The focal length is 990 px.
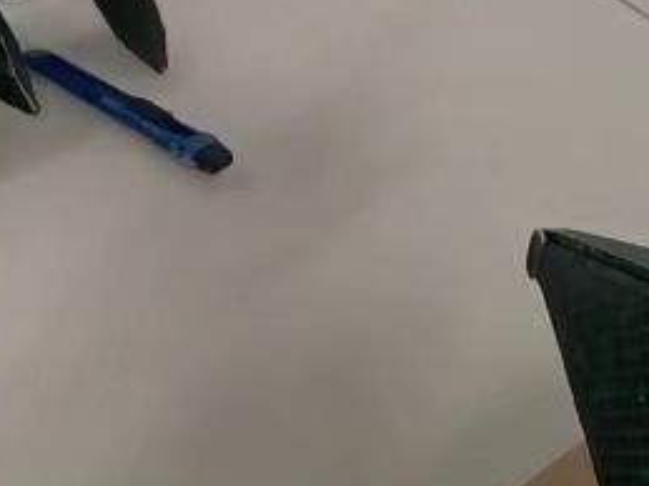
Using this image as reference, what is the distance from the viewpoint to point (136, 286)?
1.076 feet

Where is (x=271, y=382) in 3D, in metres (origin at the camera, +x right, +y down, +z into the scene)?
(-0.017, 0.041, 0.303)

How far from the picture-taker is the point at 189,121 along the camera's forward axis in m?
0.41

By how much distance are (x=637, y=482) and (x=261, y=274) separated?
254mm

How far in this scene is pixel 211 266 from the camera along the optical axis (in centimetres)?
34.1

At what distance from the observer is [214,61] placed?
45.3 centimetres

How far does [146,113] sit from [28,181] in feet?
0.18

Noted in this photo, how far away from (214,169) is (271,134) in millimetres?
43

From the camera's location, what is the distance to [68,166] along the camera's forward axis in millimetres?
375

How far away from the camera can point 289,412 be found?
29.4 cm

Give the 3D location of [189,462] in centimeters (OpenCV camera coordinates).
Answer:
(-3.8, 6.0, 27.5)

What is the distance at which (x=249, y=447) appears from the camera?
0.28 metres

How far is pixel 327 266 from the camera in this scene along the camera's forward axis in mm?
349

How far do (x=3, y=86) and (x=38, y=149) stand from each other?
0.03 m

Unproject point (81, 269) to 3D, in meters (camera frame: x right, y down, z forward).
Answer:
(-0.083, 0.009, 0.331)

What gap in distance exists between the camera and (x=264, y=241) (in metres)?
0.35
